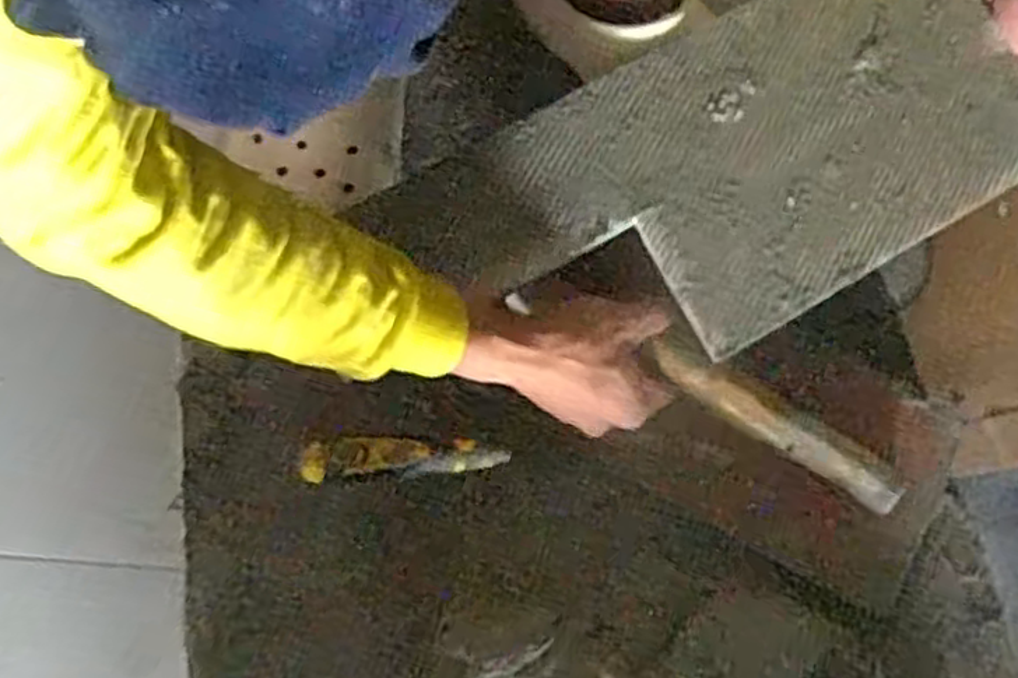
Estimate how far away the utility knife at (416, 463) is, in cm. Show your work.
Opposite edges: (297, 466), (508, 452)
True span across the line of sight ≈ 12.9 cm
Span in the image = √((508 − 297)² + (466 − 452)²) = 211 px
Focal length ≈ 900 px
Depth = focal length × true span / span in the image = 900 × 12.9 / 211 = 55.0 cm
